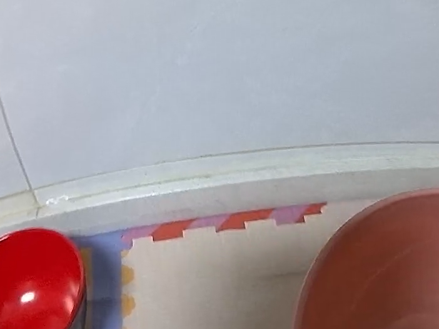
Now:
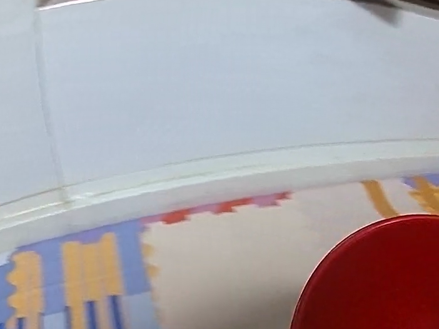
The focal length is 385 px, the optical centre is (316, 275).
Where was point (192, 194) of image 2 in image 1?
[195, 202]
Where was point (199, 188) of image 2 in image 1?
[201, 194]
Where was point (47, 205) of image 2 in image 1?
[19, 209]
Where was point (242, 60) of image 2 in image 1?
[255, 25]
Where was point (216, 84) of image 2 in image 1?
[219, 58]
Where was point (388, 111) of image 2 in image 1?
out of view
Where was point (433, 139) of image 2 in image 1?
out of view
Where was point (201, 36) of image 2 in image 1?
out of view
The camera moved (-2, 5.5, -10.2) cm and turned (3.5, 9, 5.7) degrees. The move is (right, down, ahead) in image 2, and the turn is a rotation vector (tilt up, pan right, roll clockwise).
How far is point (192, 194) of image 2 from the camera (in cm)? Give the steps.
Match in image 1: (195, 202)
Lens distortion: too large to triangulate
Depth ≈ 38.0 cm
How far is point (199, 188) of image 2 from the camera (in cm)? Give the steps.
Match in image 1: (201, 194)
Lens distortion: too large to triangulate
Depth ≈ 37.9 cm
